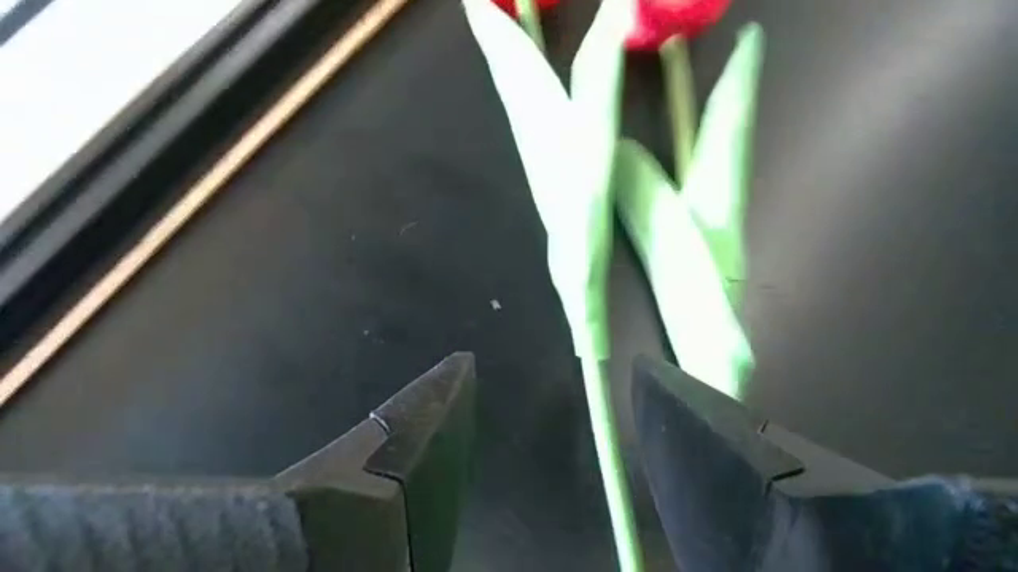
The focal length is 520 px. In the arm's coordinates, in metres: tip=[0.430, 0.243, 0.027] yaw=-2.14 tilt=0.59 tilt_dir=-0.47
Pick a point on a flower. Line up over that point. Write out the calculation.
Flower: at (662, 24)
Where the gripper would land: (558, 386)
Error right in the image: about 0.030 m
Error up in the image: about 0.094 m
Image right, in the arm's axes = (cos(yaw), sin(yaw)) = (cos(-2.14), sin(-2.14)) = (-0.539, -0.842)
Image up, in the arm's axes = (-sin(yaw), cos(yaw)) = (0.842, -0.539)
Move = error right * image right + error up * image up = 0.030 * (-0.539, -0.842) + 0.094 * (0.842, -0.539) = (0.063, -0.076) m
Target = tip + move = (0.430, 0.243) + (0.063, -0.076) = (0.493, 0.167) m
Length of the move = sqrt(0.063^2 + (-0.076)^2) = 0.099 m
Lined up to begin with (within 0.02 m)? 0.099 >= 0.02, so no
